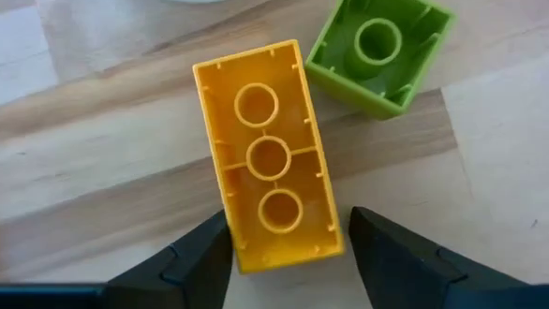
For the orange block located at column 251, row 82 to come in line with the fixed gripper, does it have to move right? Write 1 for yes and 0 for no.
1
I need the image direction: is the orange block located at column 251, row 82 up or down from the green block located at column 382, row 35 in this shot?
down
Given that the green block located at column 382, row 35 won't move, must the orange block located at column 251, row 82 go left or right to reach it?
right
